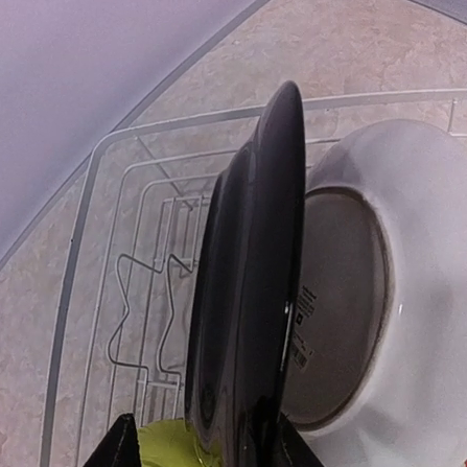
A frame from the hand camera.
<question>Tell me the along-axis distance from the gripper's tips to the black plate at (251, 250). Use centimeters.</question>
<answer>~1.8 centimeters</answer>
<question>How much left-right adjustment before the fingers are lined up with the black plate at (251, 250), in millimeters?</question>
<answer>Right by 13 millimeters</answer>
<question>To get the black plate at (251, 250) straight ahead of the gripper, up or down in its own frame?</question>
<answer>Up</answer>
